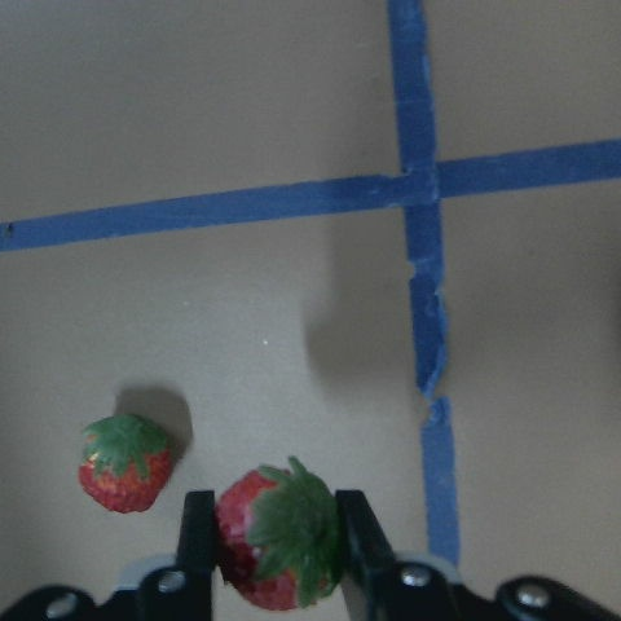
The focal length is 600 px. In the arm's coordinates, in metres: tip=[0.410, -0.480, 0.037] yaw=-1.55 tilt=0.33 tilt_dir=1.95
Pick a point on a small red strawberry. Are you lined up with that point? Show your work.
Small red strawberry: at (126, 468)
Going straight down, the gripper lands at: (275, 528)
Error right in the image ~ -0.055 m
Error up in the image ~ 0.000 m
Image right, in the arm's axes = (cos(yaw), sin(yaw)) = (cos(-1.55), sin(-1.55)) = (0.021, -1.000)
Image up, in the arm's axes = (-sin(yaw), cos(yaw)) = (1.000, 0.021)
Move = error right * image right + error up * image up = -0.055 * (0.021, -1.000) + 0.000 * (1.000, 0.021) = (-0.001, 0.055) m
Goal = tip + move = (0.410, -0.480) + (-0.001, 0.055) = (0.409, -0.425) m
Length of the move = sqrt((-0.001)**2 + 0.055**2) = 0.055 m
Lined up (within 0.02 m)? 0.055 >= 0.02, so no
